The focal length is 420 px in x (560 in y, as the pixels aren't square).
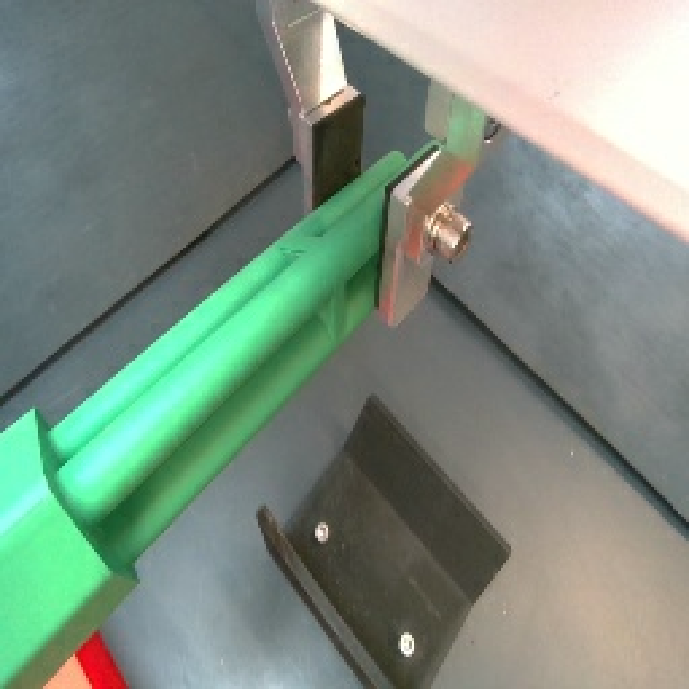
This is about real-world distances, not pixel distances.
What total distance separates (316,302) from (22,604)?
8.2 cm

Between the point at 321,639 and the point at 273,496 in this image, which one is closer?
the point at 321,639

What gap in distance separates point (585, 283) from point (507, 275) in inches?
2.30

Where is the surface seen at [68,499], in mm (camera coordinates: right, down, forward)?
(-58, 25, 90)

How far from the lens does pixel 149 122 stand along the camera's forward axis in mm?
359

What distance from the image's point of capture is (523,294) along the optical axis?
0.351 m

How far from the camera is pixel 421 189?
0.118m

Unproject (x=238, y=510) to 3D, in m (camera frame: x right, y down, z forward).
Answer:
(-0.071, 0.088, 0.305)

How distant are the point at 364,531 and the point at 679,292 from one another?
0.264 meters

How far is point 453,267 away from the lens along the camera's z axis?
1.233ft

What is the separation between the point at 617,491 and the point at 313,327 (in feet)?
1.007

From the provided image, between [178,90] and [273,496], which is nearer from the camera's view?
[273,496]

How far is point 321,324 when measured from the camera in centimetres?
13.5

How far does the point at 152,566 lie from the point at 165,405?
231 mm

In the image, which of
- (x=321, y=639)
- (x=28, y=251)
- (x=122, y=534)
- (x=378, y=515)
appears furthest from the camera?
(x=28, y=251)

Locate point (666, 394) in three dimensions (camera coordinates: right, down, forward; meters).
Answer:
(0.246, 0.026, 0.311)

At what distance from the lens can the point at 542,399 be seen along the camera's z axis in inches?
13.82

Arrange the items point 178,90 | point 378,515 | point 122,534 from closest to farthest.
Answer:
point 122,534
point 378,515
point 178,90

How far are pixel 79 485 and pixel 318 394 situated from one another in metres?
0.256

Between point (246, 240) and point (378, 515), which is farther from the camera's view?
point (246, 240)

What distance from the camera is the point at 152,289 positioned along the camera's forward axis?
377mm

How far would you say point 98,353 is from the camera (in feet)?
1.146

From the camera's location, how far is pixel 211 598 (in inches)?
11.04
